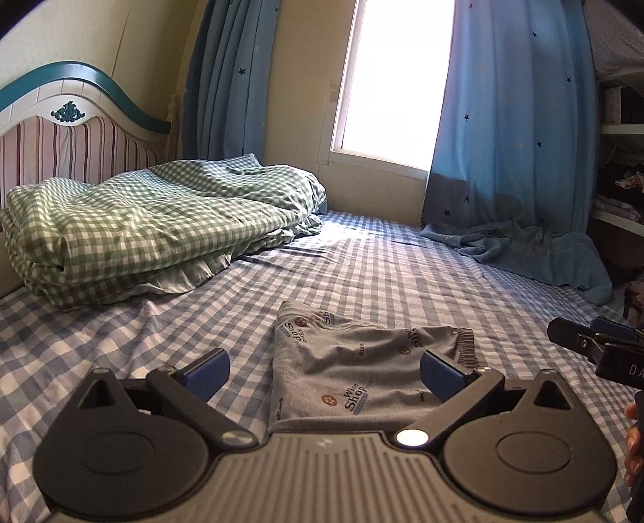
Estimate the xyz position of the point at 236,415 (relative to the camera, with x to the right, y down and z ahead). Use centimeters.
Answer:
(-9.2, 14.0, 27.2)

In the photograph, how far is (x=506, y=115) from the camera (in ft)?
3.673

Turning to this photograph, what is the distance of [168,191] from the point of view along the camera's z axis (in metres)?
0.713

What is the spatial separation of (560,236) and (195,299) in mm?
1502

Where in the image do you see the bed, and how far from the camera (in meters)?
(362, 258), 0.818 meters

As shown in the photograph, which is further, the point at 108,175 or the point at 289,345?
the point at 108,175

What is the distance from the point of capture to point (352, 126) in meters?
1.348

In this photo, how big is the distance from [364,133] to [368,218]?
1.445 feet

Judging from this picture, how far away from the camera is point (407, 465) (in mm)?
50

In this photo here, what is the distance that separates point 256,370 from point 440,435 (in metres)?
0.313

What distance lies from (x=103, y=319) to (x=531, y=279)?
125.3 centimetres

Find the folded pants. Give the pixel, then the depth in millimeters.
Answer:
[354,362], 347 millimeters

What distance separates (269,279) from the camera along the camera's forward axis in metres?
0.598

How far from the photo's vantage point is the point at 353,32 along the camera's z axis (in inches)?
43.84

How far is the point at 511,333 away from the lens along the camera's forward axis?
52.4 centimetres

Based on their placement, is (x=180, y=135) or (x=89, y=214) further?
(x=180, y=135)

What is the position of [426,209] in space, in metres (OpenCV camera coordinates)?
(0.467, -0.319, 1.308)

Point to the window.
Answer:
(391, 80)

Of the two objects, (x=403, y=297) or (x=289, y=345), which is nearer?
(x=289, y=345)

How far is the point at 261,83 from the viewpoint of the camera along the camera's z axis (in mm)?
1189
